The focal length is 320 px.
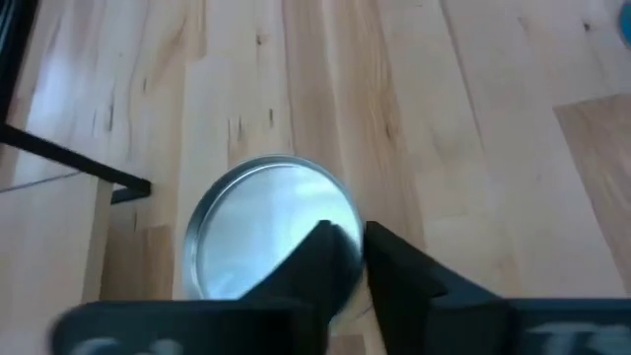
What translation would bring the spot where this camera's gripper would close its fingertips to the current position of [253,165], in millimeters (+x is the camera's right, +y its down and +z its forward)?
(-34, -25, 10)

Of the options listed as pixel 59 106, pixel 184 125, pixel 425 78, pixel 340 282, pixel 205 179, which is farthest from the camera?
pixel 59 106

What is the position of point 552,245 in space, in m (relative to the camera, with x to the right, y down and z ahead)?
(0.126, 0.035, 0.170)

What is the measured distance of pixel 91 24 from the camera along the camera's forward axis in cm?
35.2

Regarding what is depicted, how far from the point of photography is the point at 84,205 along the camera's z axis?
0.215 metres

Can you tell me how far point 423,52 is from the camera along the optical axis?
226mm

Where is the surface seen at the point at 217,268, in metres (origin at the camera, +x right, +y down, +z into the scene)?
(-0.036, 0.031, 0.114)

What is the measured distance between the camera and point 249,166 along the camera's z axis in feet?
0.395

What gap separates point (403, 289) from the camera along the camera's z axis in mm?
70

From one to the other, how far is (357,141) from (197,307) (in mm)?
194

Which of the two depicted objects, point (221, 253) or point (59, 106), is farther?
point (59, 106)

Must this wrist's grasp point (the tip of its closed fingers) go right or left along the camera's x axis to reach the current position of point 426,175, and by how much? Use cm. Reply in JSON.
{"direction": "right", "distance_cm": 5.7}

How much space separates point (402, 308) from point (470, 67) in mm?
194

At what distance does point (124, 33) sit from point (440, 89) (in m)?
0.322

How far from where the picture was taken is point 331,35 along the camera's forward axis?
0.253 metres

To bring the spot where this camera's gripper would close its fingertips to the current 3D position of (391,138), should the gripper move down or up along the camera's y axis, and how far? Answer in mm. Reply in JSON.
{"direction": "up", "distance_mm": 47}

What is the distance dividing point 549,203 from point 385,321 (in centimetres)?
14.7

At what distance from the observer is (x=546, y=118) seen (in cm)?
19.0

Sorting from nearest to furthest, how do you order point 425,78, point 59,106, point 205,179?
point 425,78 → point 205,179 → point 59,106

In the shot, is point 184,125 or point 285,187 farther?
point 184,125

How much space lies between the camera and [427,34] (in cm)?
22.9

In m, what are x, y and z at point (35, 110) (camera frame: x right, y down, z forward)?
(-0.299, -0.074, 0.334)

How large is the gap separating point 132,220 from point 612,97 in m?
0.338

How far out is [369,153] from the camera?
0.215 meters

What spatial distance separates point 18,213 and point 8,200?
0.060 feet

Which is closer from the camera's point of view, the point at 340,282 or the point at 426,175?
the point at 340,282

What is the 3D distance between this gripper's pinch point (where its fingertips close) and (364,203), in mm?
99
